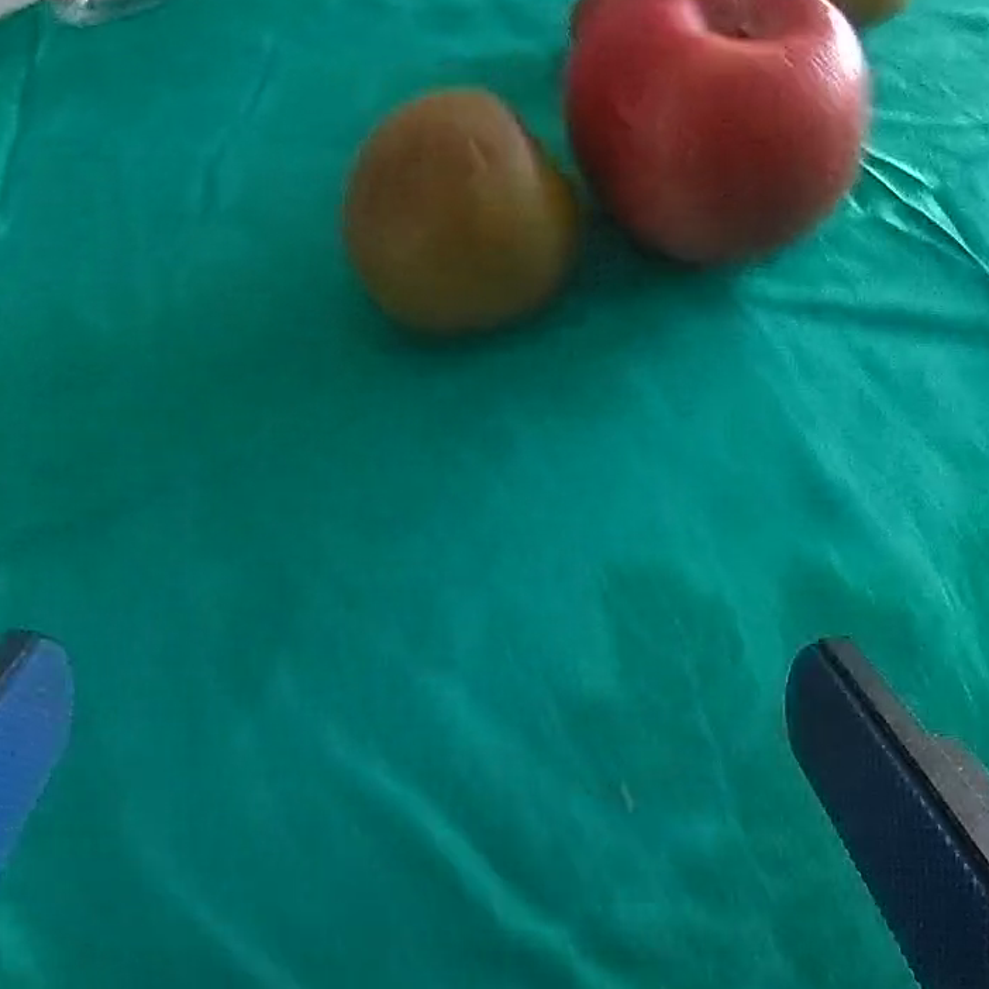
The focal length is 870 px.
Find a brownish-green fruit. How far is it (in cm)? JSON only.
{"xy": [458, 210], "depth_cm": 15.8}
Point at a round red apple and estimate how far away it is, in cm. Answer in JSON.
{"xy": [713, 126], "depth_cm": 15.2}
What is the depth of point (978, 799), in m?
0.069
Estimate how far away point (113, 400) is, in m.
0.189
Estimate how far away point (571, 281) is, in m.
0.190
